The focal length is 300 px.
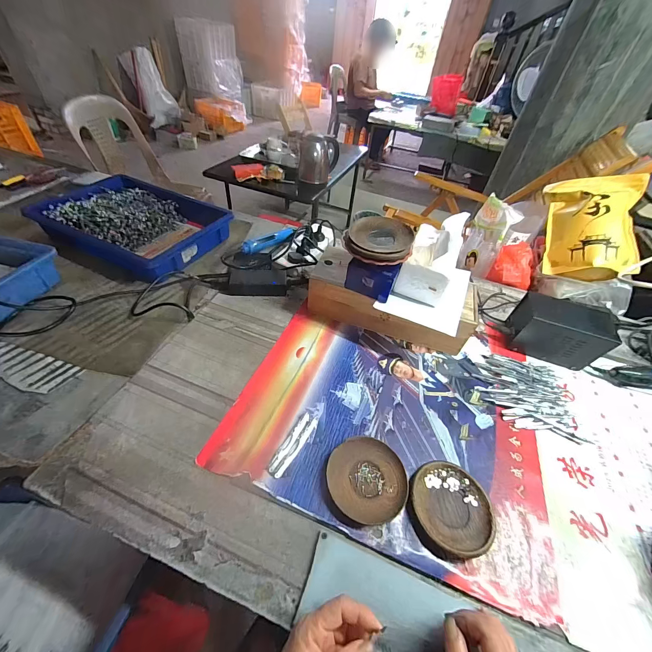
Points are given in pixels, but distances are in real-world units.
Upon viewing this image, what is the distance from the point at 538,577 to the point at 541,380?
1.077ft

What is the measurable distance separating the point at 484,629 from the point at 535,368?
1.542 feet

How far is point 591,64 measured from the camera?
111.9 cm

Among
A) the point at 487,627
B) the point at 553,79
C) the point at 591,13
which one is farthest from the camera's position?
the point at 553,79

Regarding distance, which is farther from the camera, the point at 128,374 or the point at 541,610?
the point at 128,374

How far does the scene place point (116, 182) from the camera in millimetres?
874

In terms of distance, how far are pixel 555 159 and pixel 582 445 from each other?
54.01 inches

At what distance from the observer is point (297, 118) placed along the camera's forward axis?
2376 millimetres

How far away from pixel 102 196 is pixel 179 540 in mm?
853

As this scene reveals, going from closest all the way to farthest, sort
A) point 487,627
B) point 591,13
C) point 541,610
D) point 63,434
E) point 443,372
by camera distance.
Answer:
point 487,627 < point 541,610 < point 63,434 < point 443,372 < point 591,13

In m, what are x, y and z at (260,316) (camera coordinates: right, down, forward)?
(-0.144, -0.021, 0.651)

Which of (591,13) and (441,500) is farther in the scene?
(591,13)

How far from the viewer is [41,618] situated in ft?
1.364

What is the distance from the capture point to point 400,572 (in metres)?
0.366

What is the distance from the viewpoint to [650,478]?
48.2 cm

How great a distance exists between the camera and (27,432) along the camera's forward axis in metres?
0.435

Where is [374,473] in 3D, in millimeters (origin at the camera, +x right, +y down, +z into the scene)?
(72, 220, 442)

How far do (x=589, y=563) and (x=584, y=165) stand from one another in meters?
1.376

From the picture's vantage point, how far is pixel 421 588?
0.357 metres

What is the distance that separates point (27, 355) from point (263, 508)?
49.6 centimetres

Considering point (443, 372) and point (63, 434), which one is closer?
point (63, 434)

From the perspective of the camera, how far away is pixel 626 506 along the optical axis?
1.478 ft

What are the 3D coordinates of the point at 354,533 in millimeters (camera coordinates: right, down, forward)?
(38, 272, 389)
